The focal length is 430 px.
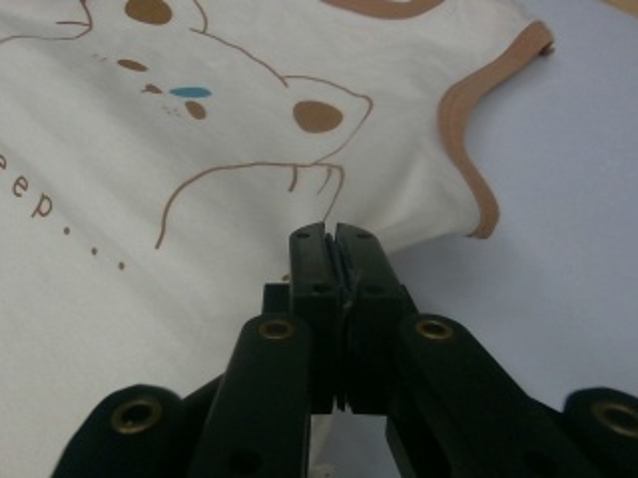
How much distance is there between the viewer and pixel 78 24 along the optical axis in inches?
8.02

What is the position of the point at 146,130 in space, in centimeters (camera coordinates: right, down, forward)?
(-6.8, -4.3, 16.6)

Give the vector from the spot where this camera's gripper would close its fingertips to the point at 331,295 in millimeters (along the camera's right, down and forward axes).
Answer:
(2, 4, -34)

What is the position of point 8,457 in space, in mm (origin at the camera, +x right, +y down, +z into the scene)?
(-92, 65, 121)

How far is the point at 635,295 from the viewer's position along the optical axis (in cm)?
15.9

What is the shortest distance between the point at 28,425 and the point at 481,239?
0.537ft

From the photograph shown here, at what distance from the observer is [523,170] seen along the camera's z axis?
0.596ft

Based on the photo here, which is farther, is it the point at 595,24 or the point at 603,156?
the point at 595,24

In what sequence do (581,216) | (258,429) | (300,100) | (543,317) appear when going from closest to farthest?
(258,429) → (543,317) → (581,216) → (300,100)

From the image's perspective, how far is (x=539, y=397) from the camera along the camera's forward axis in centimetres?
14.0

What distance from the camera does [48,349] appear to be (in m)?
0.126

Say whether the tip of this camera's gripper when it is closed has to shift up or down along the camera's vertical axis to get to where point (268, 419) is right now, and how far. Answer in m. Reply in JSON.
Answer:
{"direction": "down", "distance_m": 0.016}

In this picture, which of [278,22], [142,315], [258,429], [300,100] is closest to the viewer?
[258,429]

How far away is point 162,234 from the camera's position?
144 millimetres

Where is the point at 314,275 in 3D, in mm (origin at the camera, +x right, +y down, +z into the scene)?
(-1, 7, 84)

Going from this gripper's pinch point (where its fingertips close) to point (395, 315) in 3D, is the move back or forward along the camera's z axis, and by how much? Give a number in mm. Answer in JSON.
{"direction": "back", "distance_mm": 35}

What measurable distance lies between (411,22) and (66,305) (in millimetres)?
200

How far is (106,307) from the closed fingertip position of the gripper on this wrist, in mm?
74

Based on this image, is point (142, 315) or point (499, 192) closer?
point (142, 315)

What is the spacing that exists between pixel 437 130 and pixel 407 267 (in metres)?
0.067

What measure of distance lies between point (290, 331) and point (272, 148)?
0.396ft

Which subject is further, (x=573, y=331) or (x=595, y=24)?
(x=595, y=24)

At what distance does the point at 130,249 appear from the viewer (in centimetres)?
14.5

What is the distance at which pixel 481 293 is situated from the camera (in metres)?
0.155

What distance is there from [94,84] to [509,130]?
0.177 metres

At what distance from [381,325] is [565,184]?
0.456 feet

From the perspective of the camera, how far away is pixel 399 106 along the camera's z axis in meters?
0.192
